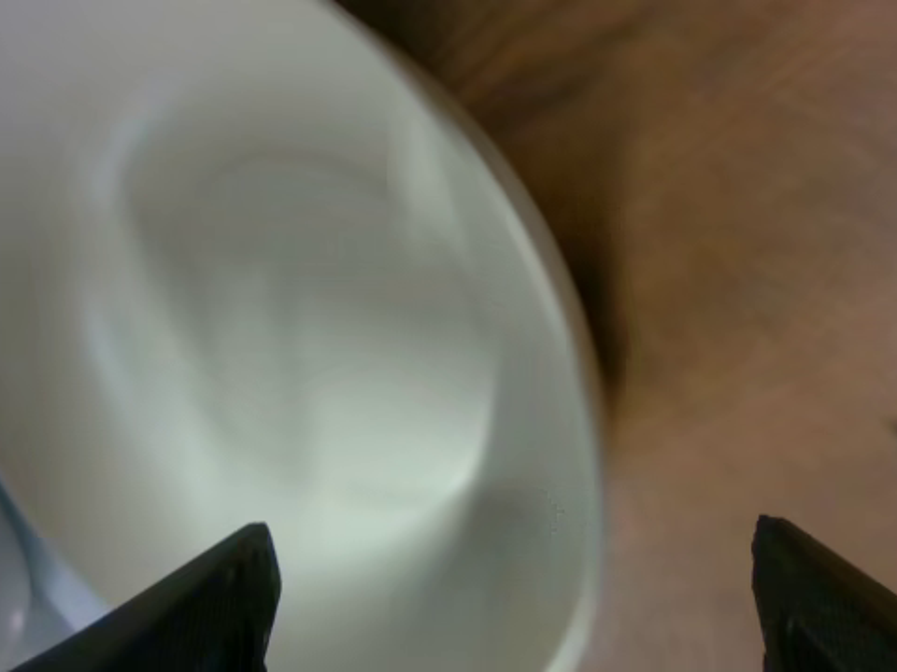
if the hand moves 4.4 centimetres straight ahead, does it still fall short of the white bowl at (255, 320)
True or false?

True.

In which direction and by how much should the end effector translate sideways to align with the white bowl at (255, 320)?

7.5 centimetres left.

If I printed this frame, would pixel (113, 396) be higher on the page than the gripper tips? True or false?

True.

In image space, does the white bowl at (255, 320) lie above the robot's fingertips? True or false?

True.

